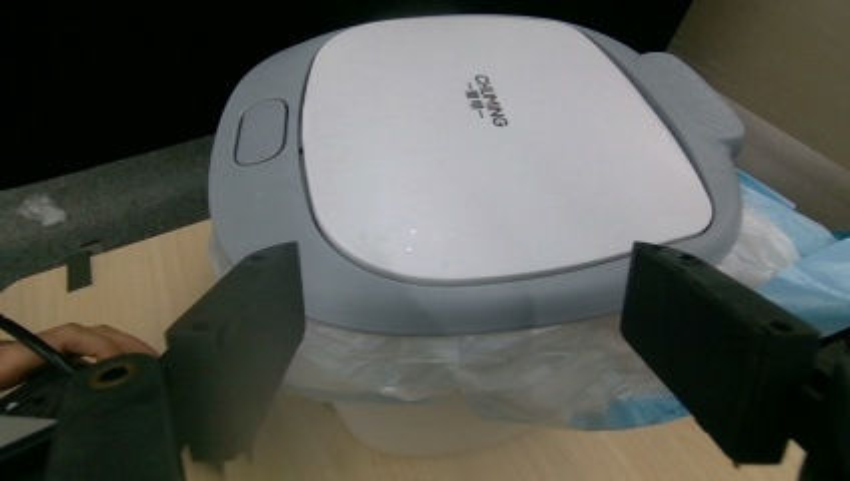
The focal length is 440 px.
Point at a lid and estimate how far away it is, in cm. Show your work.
Position in the image: (498, 165)
Edges: (303, 149), (680, 149)
Size in pixels = 680 - 303 = 377 px
Physical size ~ 14.8 cm
Depth = focal length * physical size / size in pixels = 440 * 14.8 / 377 = 17.3 cm
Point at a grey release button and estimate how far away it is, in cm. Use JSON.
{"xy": [261, 135], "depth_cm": 17.4}
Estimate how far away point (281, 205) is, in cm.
15.2
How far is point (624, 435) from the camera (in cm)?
34.4
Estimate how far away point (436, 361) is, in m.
0.135
